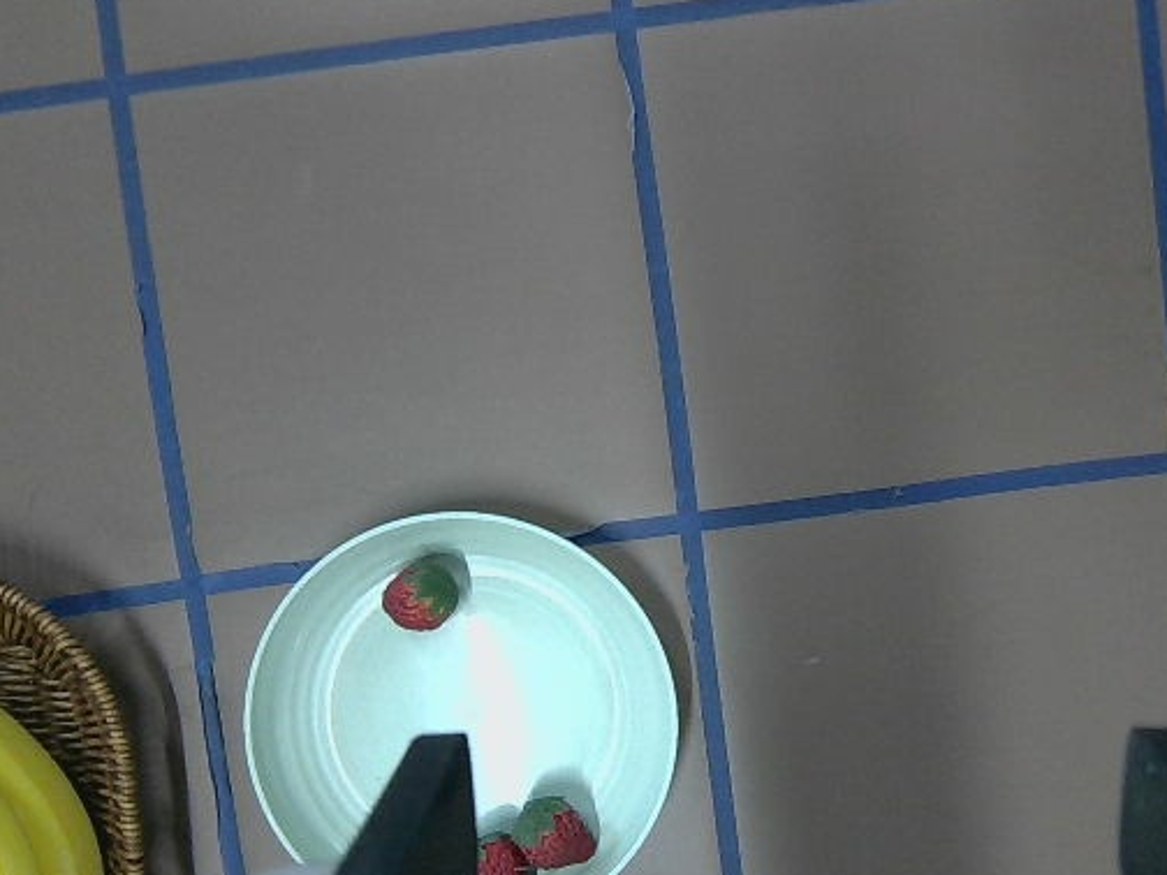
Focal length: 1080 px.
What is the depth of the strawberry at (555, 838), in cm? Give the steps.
True size ≈ 3.4 cm
Edges: (529, 801), (571, 861)
Size in the image = √((571 − 529)² + (861 − 801)²) = 73 px
Depth = focal length × true size ÷ size in the image = 1080 × 3.4 ÷ 73 = 50.3 cm
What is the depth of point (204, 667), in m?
0.515
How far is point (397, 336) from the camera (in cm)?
50.5
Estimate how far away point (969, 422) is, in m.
0.509
